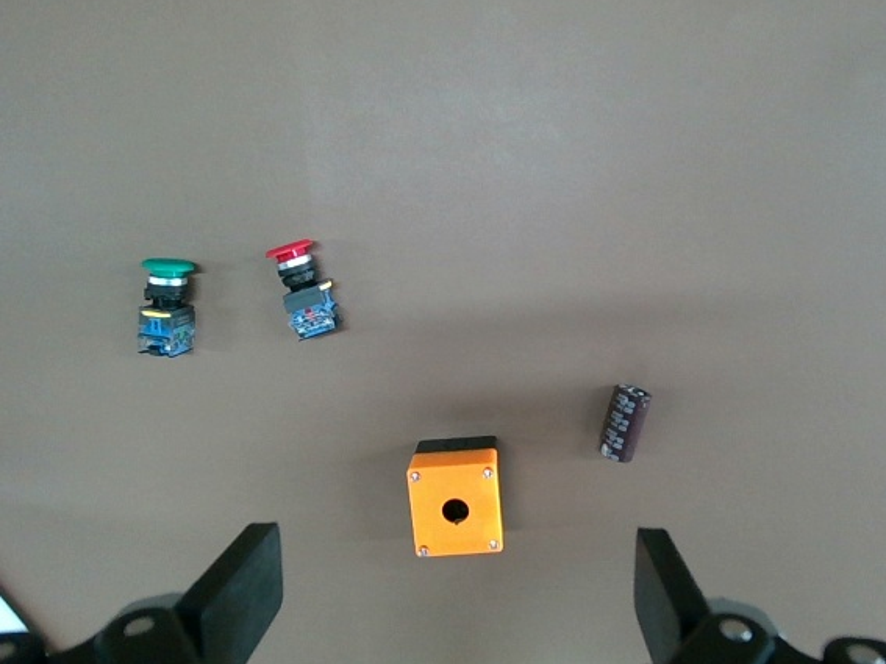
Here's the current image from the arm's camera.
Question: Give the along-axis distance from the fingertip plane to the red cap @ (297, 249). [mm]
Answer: The red cap @ (297, 249): 339 millimeters.

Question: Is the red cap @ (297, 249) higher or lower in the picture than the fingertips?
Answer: The red cap @ (297, 249) is higher in the picture.

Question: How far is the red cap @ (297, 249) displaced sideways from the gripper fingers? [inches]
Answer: From here, 6.0 inches to the left.

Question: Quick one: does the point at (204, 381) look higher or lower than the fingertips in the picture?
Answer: The point at (204, 381) is higher in the picture.

